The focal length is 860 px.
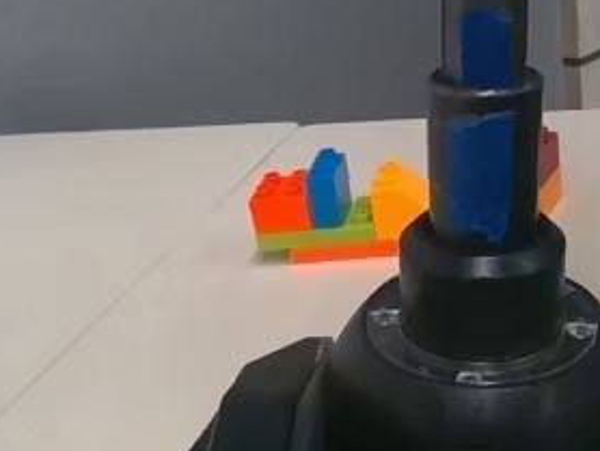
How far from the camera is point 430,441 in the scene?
0.075 meters

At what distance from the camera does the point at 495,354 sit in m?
0.077

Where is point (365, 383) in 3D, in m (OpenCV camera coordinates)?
(0.006, 0.015, 0.080)

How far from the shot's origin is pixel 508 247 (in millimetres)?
77

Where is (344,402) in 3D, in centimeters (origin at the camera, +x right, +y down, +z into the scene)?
(0.4, 1.7, 8.2)

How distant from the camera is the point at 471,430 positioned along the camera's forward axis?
0.073 m

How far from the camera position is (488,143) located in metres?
0.075

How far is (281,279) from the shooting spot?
415 mm

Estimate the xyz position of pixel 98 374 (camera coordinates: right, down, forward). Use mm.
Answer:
(-86, 65, 374)

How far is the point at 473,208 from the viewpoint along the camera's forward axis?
0.251ft

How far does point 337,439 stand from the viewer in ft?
0.269

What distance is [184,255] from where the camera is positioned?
18.20 inches
